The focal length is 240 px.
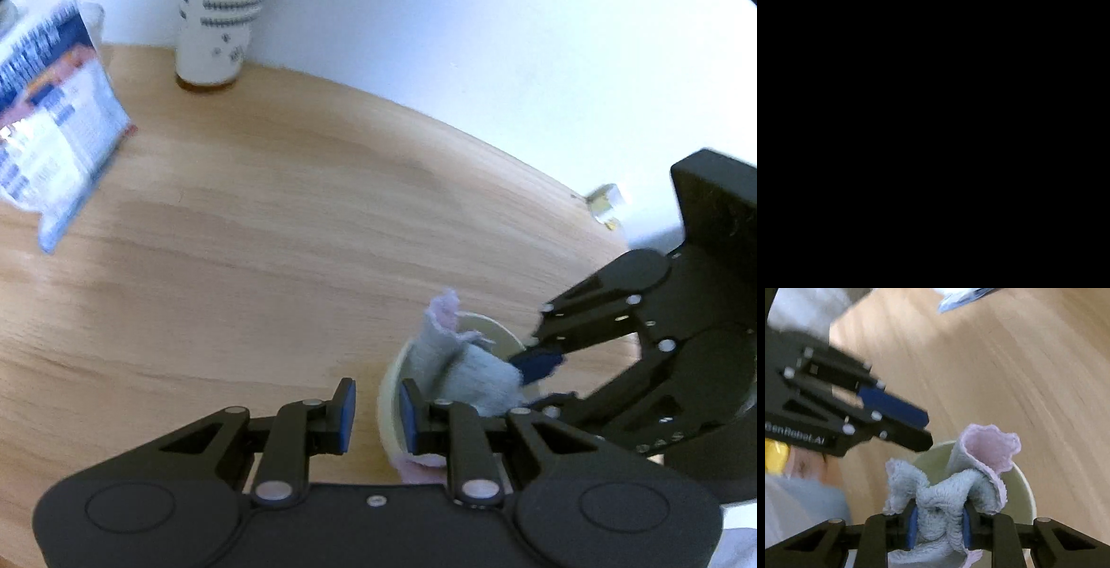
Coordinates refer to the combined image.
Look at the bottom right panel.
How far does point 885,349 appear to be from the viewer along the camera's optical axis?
366 mm

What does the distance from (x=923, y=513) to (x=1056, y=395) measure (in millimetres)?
172

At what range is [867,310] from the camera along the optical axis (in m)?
0.464

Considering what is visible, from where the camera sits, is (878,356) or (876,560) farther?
(878,356)

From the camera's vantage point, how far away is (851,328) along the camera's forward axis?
1.519 ft

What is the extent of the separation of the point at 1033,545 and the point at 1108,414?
0.537 feet

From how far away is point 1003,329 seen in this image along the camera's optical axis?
0.272 meters

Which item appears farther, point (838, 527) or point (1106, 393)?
point (1106, 393)

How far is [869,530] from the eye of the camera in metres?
0.080

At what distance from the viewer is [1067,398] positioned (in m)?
0.205

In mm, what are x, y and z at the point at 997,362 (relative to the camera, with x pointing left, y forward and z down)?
(-67, 260, -75)

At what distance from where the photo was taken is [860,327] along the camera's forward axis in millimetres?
444

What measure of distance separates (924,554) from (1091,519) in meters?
0.142

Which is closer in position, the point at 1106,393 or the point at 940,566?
the point at 940,566

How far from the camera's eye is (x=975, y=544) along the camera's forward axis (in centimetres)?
9.1

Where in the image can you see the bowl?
(1025, 493)

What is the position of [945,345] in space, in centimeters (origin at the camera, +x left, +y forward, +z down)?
(-1.0, 30.6, -10.9)

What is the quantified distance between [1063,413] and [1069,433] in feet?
0.067
